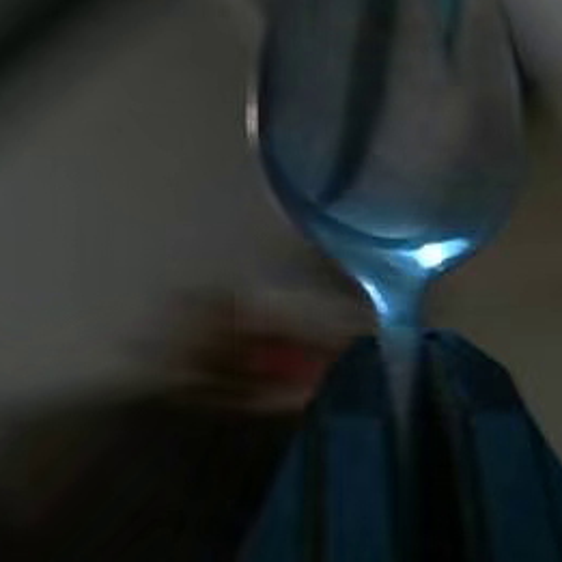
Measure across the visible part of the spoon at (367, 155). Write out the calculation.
Actual size ≈ 4.2 cm
Edges: (283, 201), (516, 76)
Size in pixels = √((516 - 283)² + (201 - 76)²) = 264 px
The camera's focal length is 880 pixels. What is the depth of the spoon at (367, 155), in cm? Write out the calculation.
Depth = focal length · actual size / size in pixels = 880 · 4.2 / 264 = 14.0 cm
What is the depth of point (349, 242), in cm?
12.7
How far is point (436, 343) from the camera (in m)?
0.106
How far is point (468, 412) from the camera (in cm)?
8.5
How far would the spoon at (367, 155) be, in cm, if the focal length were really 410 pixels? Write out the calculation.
Depth = focal length · actual size / size in pixels = 410 · 4.2 / 264 = 6.5 cm
